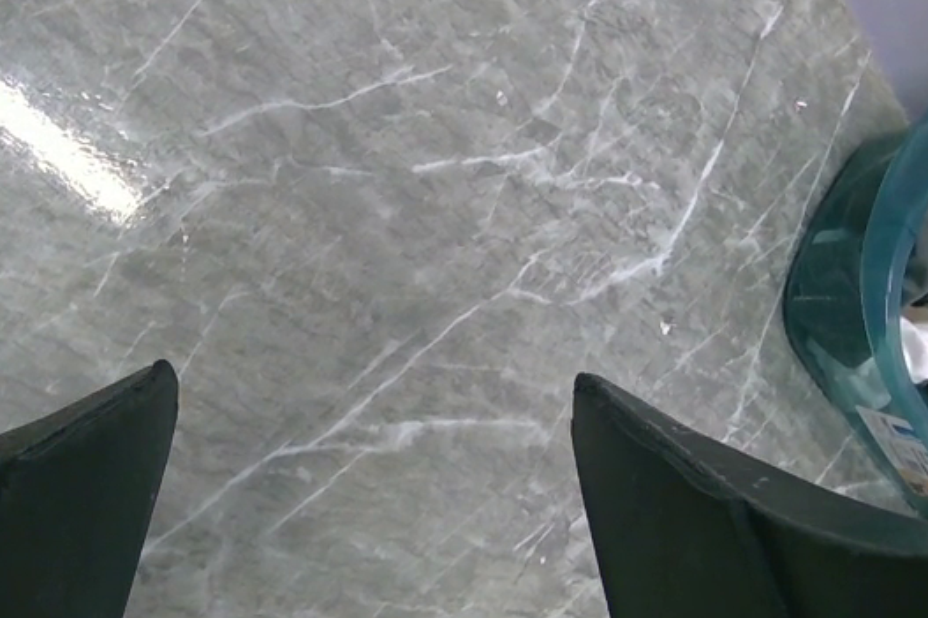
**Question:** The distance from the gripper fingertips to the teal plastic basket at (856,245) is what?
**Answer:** Looks like 41.8 cm.

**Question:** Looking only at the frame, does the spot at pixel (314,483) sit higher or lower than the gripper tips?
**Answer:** In the frame, the spot at pixel (314,483) appears lower than the gripper tips.

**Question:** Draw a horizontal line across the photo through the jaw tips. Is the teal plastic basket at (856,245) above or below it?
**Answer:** In the photo, the teal plastic basket at (856,245) is above the jaw tips.

